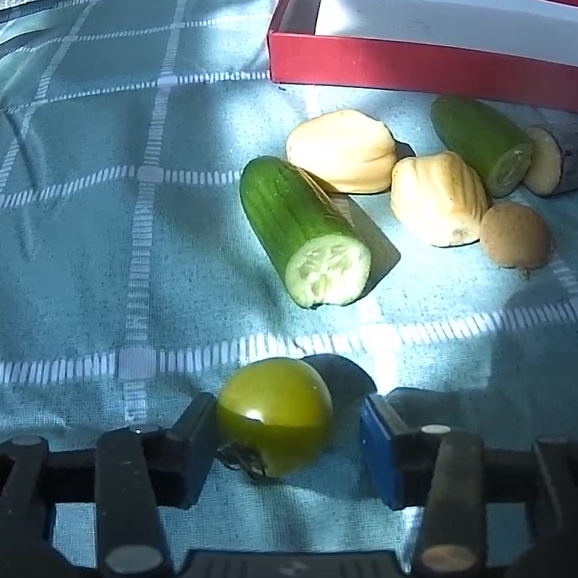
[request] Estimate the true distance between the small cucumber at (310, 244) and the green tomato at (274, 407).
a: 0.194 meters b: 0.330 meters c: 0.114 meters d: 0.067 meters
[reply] d
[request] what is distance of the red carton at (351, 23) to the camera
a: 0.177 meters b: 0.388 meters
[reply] b
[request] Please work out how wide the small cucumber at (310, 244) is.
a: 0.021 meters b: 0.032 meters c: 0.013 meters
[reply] b
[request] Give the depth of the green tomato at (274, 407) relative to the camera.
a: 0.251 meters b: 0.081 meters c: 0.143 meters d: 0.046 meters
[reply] c
